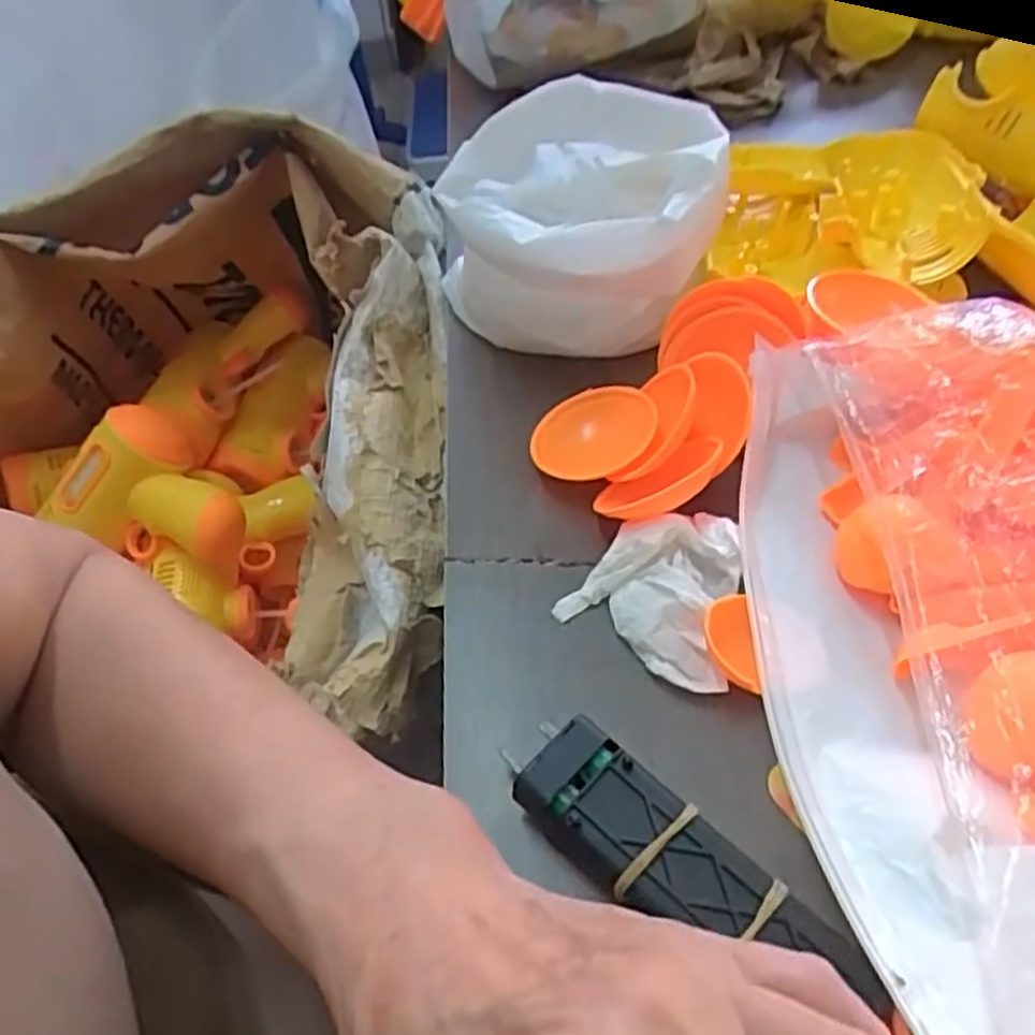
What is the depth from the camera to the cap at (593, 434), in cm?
36.5
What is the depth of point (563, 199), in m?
0.353
